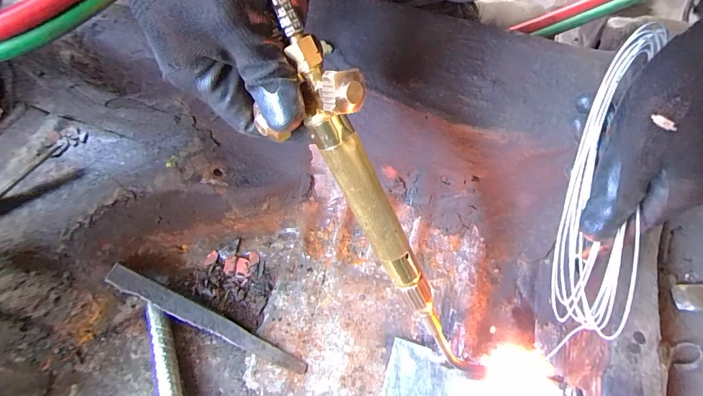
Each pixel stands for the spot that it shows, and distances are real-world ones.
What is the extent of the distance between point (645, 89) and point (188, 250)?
1.491 feet

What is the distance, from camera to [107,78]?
1.347ft

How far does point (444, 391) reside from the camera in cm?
37.6

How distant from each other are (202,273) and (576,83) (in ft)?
1.463

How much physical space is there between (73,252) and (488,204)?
45.2 cm

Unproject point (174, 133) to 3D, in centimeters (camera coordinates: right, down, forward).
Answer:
(-20.0, -7.3, 41.8)

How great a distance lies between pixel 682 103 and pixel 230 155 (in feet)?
1.262

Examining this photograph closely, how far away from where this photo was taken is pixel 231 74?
0.208 meters

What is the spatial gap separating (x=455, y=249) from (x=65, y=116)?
0.487 m

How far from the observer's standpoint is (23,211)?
0.397 metres

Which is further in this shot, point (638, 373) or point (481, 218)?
point (481, 218)

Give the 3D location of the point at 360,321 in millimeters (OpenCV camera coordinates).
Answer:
(10, 140, 419)

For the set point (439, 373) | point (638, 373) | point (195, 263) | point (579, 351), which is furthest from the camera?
point (195, 263)

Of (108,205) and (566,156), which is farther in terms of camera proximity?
(108,205)

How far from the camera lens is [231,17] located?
173 millimetres

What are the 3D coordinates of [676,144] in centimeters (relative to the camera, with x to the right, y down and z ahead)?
(18.5, -3.0, 20.9)

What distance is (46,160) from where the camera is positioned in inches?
15.96

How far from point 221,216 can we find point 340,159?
0.817 ft

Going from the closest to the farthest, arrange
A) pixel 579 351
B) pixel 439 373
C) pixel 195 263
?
pixel 579 351, pixel 439 373, pixel 195 263

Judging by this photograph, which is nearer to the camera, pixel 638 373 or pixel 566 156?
pixel 638 373

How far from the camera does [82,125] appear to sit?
43.7 centimetres

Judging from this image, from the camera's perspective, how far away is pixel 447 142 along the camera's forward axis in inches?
14.24

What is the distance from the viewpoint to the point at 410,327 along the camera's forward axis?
1.353 feet
